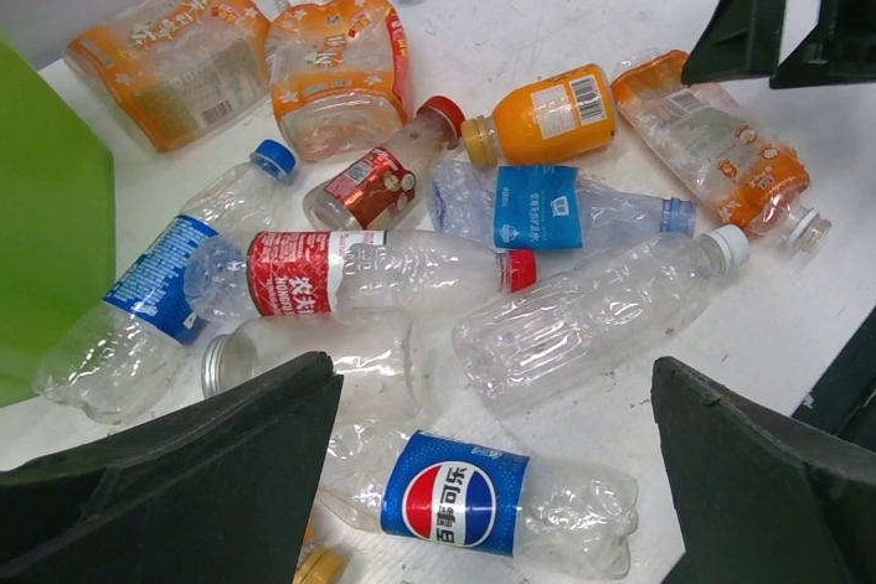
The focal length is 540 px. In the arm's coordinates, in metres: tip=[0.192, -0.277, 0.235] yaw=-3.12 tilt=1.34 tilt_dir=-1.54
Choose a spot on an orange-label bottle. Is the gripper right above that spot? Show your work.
Orange-label bottle: at (741, 168)
Where the gripper would land: (505, 467)
Gap right in the image ≈ 0.171 m
Gap up in the image ≈ 0.216 m
Image right, in the arm's axes = (cos(yaw), sin(yaw)) = (cos(-3.12), sin(-3.12)) = (-1.000, -0.022)
Image up, in the arm's axes = (-sin(yaw), cos(yaw)) = (0.022, -1.000)
Move = gap right · image right + gap up · image up = 0.171 · (-1.000, -0.022) + 0.216 · (0.022, -1.000) = (-0.166, -0.220) m
Target = tip + move = (0.192, -0.277) + (-0.166, -0.220) = (0.026, -0.497) m
Length of the move = √((-0.166)² + (-0.220)²) = 0.276 m
Lined up (within 0.02 m)? 0.276 ≥ 0.02, so no
